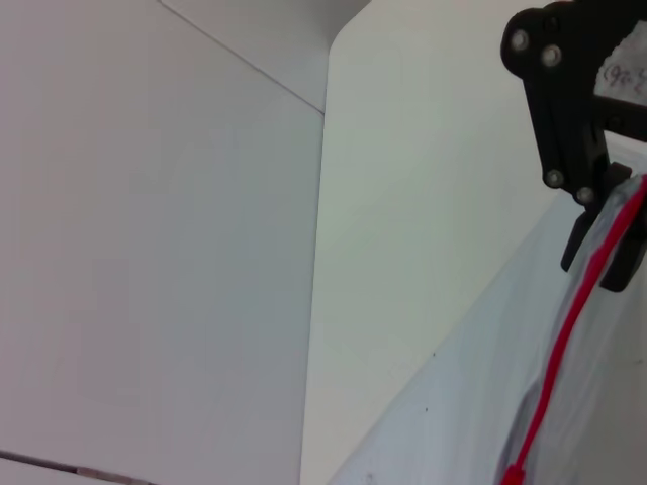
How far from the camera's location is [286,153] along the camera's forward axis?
51.0cm

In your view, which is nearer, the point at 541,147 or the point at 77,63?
the point at 541,147

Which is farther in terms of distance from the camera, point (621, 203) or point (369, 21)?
point (369, 21)

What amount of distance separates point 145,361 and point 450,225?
21.1 cm

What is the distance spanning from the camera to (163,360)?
0.407m

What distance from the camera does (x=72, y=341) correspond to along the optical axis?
1.220 ft

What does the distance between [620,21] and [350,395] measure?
13.85 inches

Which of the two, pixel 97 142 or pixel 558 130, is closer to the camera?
pixel 558 130

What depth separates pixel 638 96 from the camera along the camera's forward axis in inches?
4.02

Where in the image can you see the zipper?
(566, 324)

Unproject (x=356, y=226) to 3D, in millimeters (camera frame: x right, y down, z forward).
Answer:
(30, -14, 460)

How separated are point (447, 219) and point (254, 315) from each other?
170mm

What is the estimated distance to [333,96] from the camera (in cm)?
54.5

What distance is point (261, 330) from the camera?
462 mm

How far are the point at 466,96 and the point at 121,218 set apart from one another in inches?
9.13

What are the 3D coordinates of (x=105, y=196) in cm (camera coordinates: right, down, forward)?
(-13.6, -3.1, 39.8)

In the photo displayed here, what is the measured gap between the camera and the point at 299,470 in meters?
0.461

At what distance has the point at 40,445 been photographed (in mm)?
348
